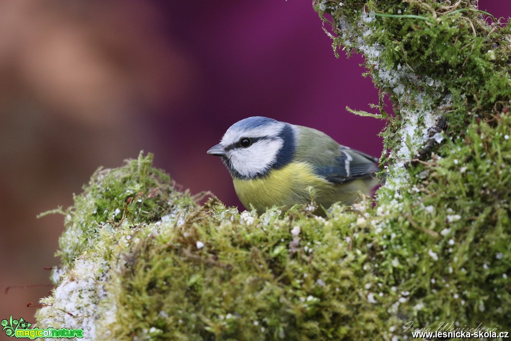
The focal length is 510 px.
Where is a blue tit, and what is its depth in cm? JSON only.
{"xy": [292, 165], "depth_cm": 22.6}
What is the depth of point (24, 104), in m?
0.302
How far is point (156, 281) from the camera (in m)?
0.144
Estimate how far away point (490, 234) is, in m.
0.142
